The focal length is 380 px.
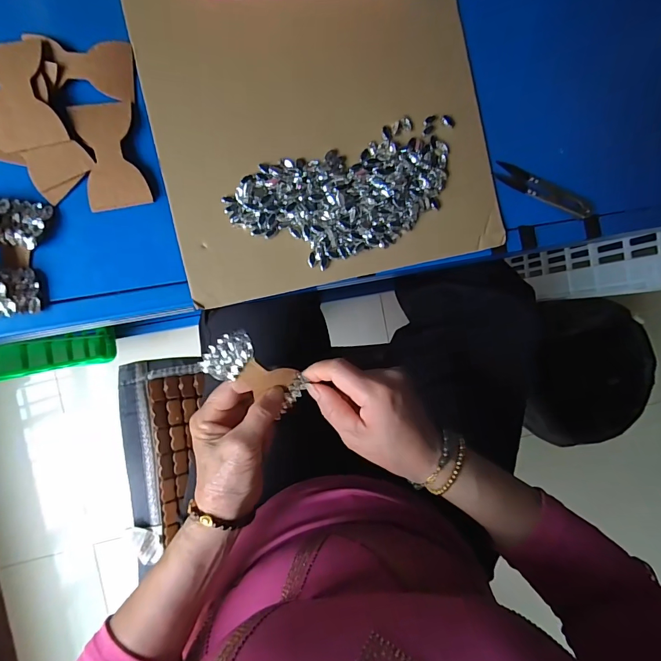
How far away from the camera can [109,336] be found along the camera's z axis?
31.30 inches

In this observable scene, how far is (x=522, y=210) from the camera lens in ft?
1.197

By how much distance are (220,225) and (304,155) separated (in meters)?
0.096

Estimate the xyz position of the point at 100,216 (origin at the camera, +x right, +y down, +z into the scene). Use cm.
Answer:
(-18.9, -9.3, 31.5)

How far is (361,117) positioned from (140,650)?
17.90 inches

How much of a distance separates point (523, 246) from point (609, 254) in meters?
0.380

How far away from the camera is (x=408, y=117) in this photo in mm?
348

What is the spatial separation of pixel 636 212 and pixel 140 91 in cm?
66.9

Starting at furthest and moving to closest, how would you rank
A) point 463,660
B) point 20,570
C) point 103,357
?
point 20,570
point 103,357
point 463,660

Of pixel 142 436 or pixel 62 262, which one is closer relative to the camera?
pixel 62 262

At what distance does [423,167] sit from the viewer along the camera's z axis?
345 millimetres

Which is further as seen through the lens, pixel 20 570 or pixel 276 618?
pixel 20 570

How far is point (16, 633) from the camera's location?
912 mm

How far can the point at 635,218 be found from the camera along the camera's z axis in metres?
0.576

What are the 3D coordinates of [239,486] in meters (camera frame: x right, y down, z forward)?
(-0.068, 0.117, 0.289)

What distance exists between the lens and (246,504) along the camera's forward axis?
299 mm

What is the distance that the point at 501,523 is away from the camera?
0.296 m

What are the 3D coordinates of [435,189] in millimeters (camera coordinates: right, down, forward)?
(96, -128, 350)

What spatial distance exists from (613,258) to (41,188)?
2.488ft

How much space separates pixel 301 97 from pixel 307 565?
393 millimetres

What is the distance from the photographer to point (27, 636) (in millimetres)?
926

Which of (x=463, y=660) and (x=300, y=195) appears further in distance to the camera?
(x=300, y=195)

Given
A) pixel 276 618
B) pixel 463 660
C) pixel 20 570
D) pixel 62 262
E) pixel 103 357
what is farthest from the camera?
pixel 20 570
